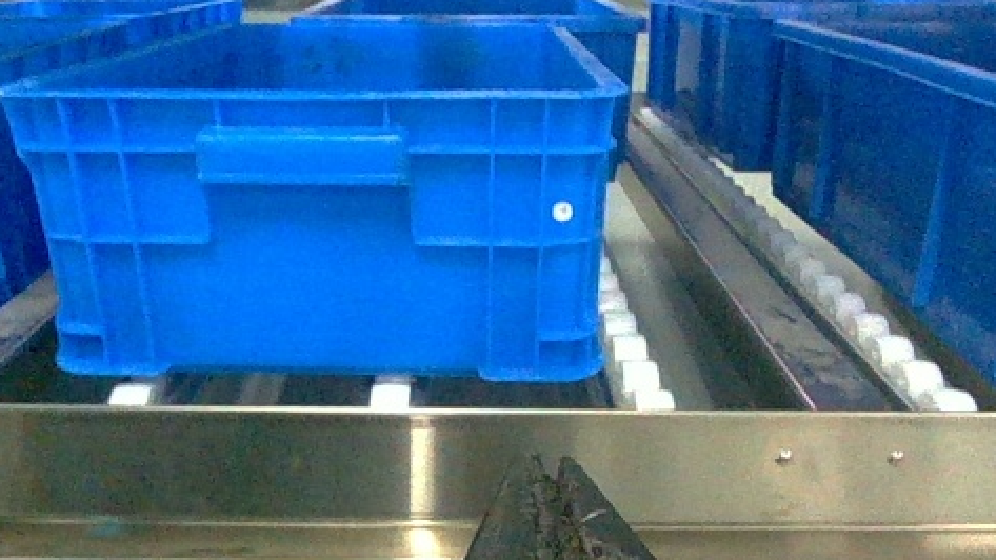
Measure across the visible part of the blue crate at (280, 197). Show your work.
Actual size ≈ 29.6 cm
Edges: (39, 194), (603, 203)
Size in pixels = sqrt((603 - 39)^2 + (203 - 194)^2) = 564 px
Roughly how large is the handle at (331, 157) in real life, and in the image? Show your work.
Actual size ≈ 10.1 cm
Edges: (198, 155), (405, 159)
Size in pixels = sqrt((405 - 198)^2 + (159 - 155)^2) = 207 px
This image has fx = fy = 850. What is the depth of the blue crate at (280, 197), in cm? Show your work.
Distance from the camera = focal length * actual size / size in pixels = 850 * 29.6 / 564 = 44.6 cm
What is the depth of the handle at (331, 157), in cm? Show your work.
Distance from the camera = focal length * actual size / size in pixels = 850 * 10.1 / 207 = 41.5 cm
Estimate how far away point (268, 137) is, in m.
0.41
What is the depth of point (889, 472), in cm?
43.3
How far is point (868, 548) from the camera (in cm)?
45.0
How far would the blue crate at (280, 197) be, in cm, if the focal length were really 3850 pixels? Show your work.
Distance from the camera = focal length * actual size / size in pixels = 3850 * 29.6 / 564 = 202.1 cm
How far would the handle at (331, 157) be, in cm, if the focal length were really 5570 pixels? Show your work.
Distance from the camera = focal length * actual size / size in pixels = 5570 * 10.1 / 207 = 271.8 cm
